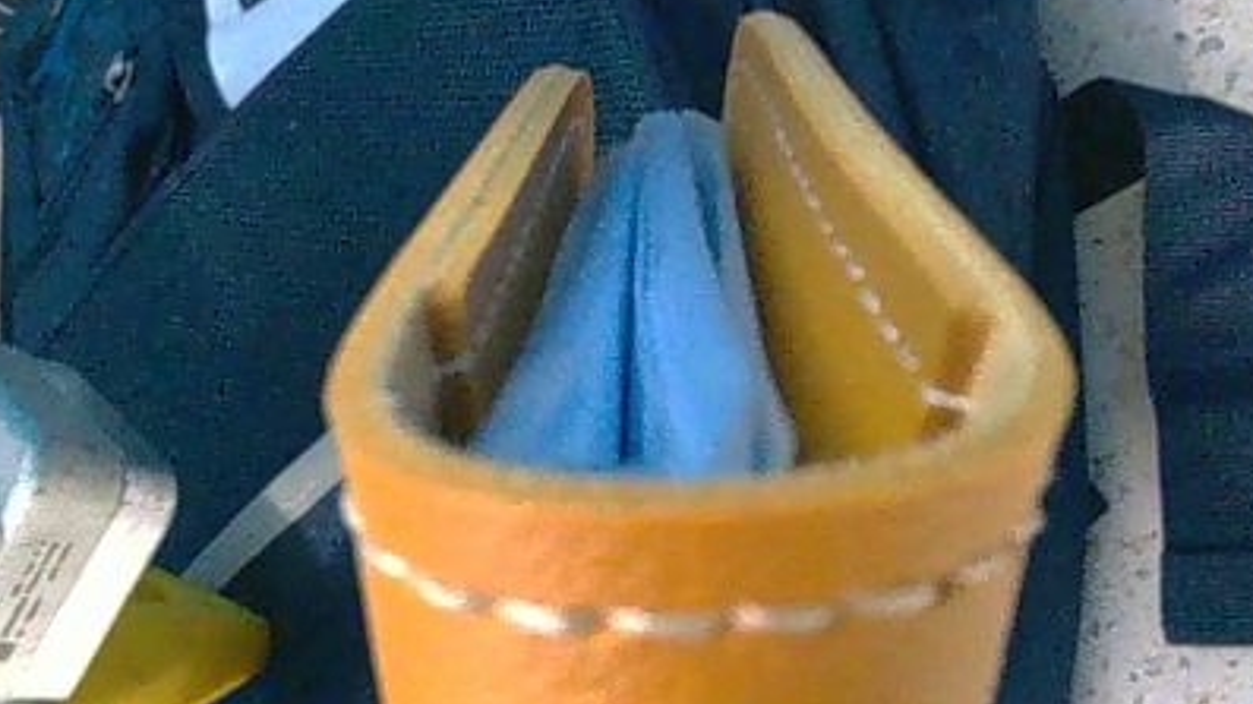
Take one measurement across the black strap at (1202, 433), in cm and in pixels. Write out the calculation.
True size ≈ 11.4 cm
Edge pixels: (1159, 92), (1229, 646)
Size in pixels = √((1229 - 1159)² + (646 - 92)²) = 558 px
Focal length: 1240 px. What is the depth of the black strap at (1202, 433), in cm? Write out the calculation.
Depth = focal length · true size / size in pixels = 1240 · 11.4 / 558 = 25.3 cm
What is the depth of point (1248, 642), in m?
0.235
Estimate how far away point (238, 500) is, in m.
0.272
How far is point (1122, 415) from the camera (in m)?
0.259
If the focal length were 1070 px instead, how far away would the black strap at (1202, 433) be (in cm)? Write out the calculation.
Depth = focal length · true size / size in pixels = 1070 · 11.4 / 558 = 21.9 cm
